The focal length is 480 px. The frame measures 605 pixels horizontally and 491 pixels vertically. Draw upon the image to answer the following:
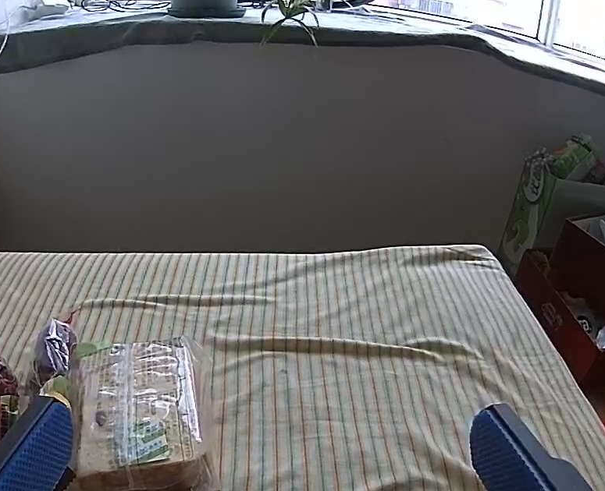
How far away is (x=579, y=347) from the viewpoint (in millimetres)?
722

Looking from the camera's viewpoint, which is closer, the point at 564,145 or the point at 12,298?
the point at 12,298

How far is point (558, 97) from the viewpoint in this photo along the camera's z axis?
83.3 centimetres

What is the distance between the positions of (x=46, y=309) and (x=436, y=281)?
0.36 metres

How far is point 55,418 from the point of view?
93 millimetres

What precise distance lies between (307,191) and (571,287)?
1.727 feet

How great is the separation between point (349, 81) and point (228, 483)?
690mm

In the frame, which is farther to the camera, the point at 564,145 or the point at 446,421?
the point at 564,145

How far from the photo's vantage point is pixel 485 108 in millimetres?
838

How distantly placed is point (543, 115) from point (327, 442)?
0.82 metres

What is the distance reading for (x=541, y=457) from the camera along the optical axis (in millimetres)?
81

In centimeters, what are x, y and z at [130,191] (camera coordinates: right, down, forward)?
(-31.6, -10.3, 84.8)

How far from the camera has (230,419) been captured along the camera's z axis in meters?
0.31

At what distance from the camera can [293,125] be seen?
81.9cm

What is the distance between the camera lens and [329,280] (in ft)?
1.49

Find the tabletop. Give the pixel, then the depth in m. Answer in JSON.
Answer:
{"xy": [343, 398], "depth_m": 0.333}

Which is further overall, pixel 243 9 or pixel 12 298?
pixel 243 9

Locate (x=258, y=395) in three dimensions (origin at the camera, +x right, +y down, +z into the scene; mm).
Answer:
(-30, 106, 328)
